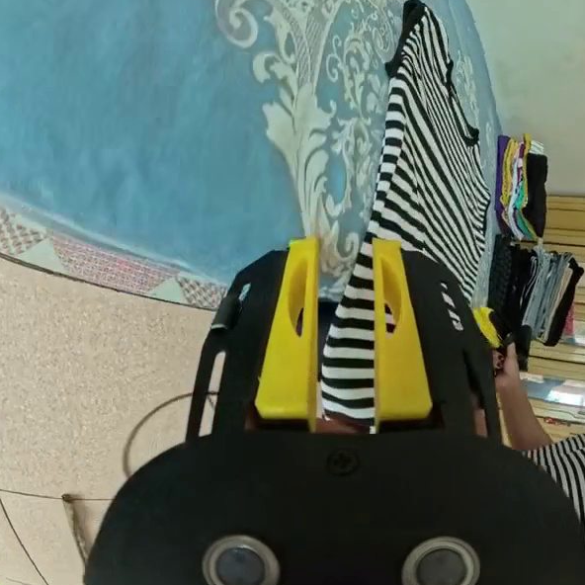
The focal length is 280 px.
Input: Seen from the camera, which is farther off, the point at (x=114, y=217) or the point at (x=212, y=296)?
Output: The point at (x=212, y=296)
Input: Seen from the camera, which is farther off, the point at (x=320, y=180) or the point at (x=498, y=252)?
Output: The point at (x=498, y=252)
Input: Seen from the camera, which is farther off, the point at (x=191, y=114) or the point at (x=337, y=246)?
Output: The point at (x=337, y=246)
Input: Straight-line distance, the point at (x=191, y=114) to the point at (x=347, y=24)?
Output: 16.7 cm
